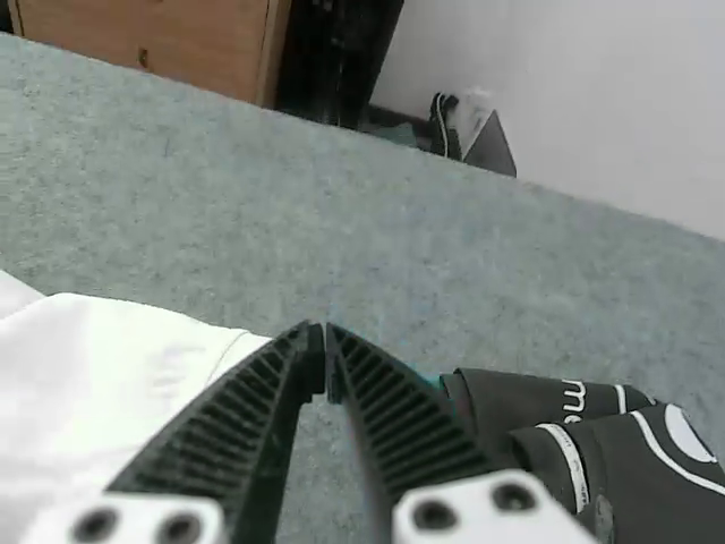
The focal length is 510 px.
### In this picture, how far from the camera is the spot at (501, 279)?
Close to 390 millimetres.

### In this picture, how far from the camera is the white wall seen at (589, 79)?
Close to 1167 millimetres.

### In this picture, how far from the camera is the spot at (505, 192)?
Close to 473 millimetres.

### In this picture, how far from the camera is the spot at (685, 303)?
Close to 440 millimetres.

